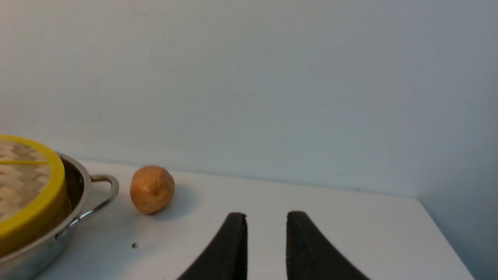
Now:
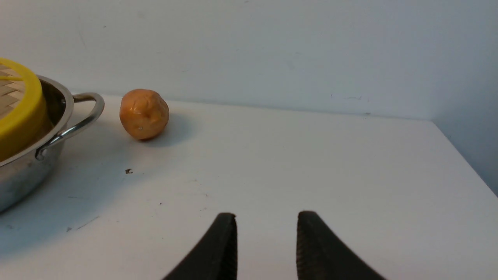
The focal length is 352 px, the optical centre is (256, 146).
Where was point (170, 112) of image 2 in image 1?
[175, 185]
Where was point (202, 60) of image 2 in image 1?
[207, 137]
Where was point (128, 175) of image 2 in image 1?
[134, 249]
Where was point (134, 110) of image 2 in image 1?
[143, 188]
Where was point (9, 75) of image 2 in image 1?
[37, 159]
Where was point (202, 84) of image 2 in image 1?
[206, 157]
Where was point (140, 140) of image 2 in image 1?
[146, 214]
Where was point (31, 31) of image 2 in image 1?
[54, 106]
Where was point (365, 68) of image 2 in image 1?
[354, 149]
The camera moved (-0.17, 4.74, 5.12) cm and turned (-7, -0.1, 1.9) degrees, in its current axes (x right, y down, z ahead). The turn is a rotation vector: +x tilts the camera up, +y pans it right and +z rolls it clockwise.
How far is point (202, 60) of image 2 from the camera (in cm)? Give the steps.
Same point in image 1: (207, 137)
Lens distortion: small
Without the rotation = (207, 137) rotated by (7, 0.1, -1.9) degrees = (206, 95)
Disparity in y = 95 − 60 = 35 px
Pixels from centre = 95 − 146 = -51 px
Depth = (focal length × move down − pixels from centre × move ahead) ÷ disparity = (352 × 4.74 − (-51) × 5.12) ÷ 35 = (1668.48 − (-261.12)) ÷ 35 = 1929.6 ÷ 35 = 55.1 cm
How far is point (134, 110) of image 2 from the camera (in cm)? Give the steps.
Same point in image 1: (143, 188)
Lens distortion: small
Without the rotation = (143, 188) rotated by (7, 0.1, -1.9) degrees = (145, 148)
Disparity in y = 148 − 110 = 38 px
Pixels from centre = 148 − 146 = 2 px
Depth = (focal length × move down − pixels from centre × move ahead) ÷ disparity = (352 × 4.74 − 2 × 5.12) ÷ 38 = (1668.48 − 10.24) ÷ 38 = 1658.24 ÷ 38 = 43.6 cm
